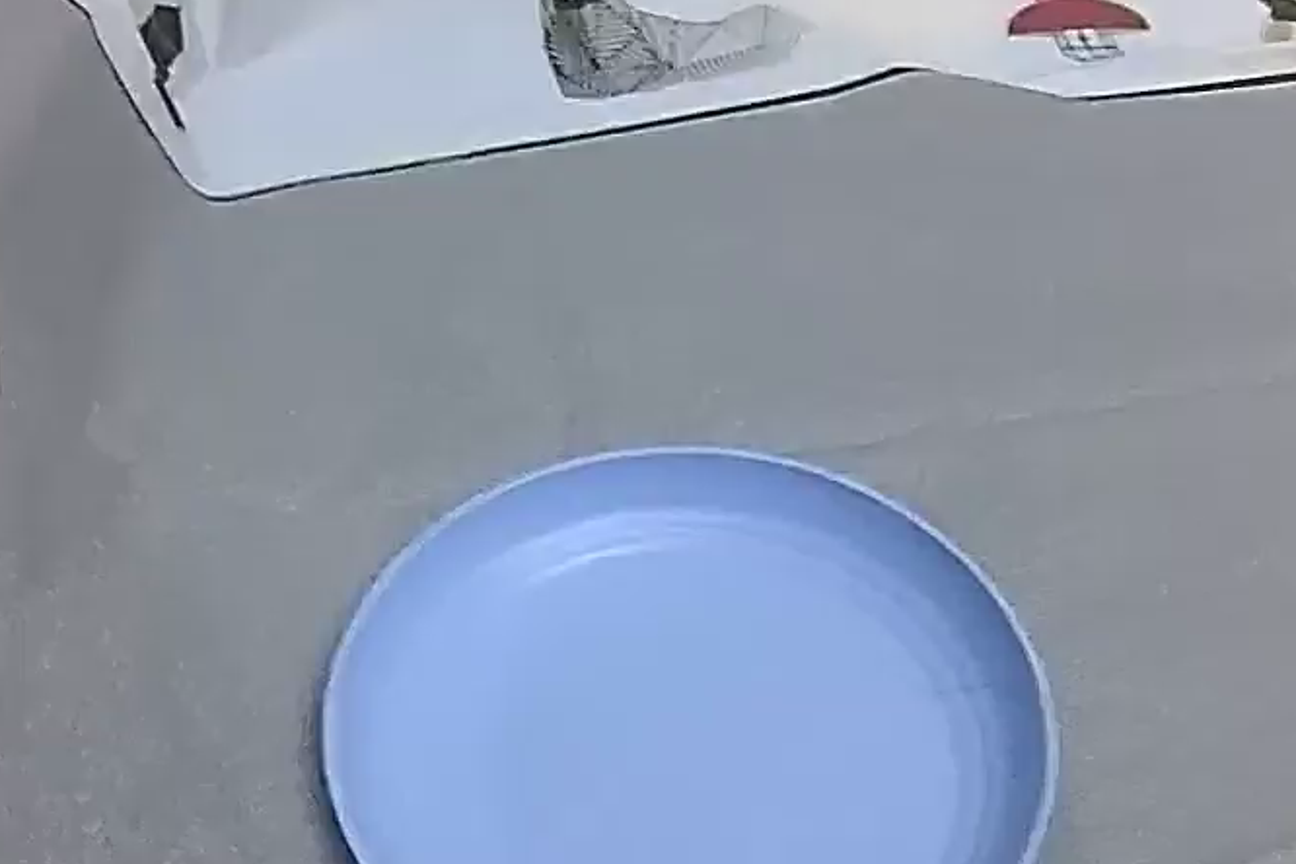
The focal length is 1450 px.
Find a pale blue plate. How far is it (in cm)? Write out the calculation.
Location: (691, 742)
Opposite edges: (324, 747), (1055, 747)
Span in the image = 1055 - 324 = 731 px
True span: about 19.6 cm
Distance = focal length * true span / span in the image = 1450 * 19.6 / 731 = 38.9 cm
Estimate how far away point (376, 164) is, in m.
0.597
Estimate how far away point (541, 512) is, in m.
0.432
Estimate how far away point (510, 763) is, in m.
0.391
